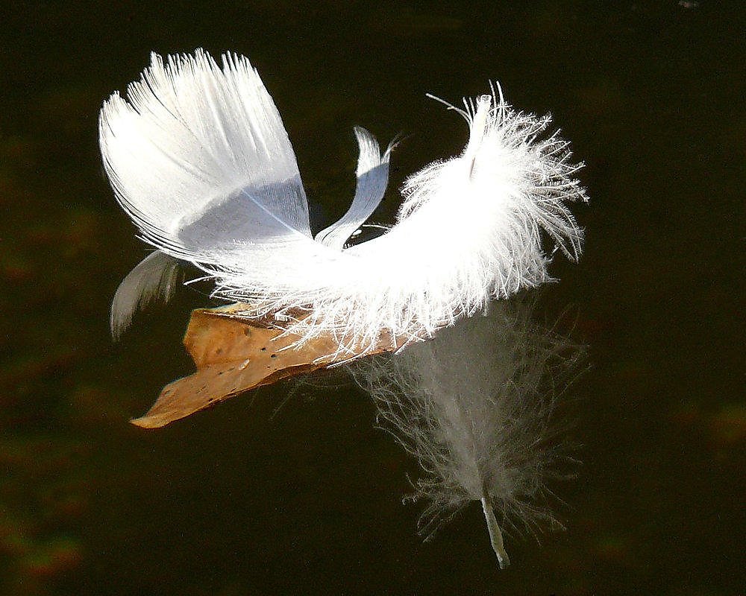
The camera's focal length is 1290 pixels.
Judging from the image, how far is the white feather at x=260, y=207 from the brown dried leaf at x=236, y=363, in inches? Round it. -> 1 in
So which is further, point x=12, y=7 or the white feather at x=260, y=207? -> Point x=12, y=7
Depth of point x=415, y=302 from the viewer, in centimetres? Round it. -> 17 cm
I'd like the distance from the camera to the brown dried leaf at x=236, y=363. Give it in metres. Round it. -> 0.16 m
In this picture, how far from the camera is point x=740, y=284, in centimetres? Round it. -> 17 cm
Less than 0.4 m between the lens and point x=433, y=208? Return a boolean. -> True
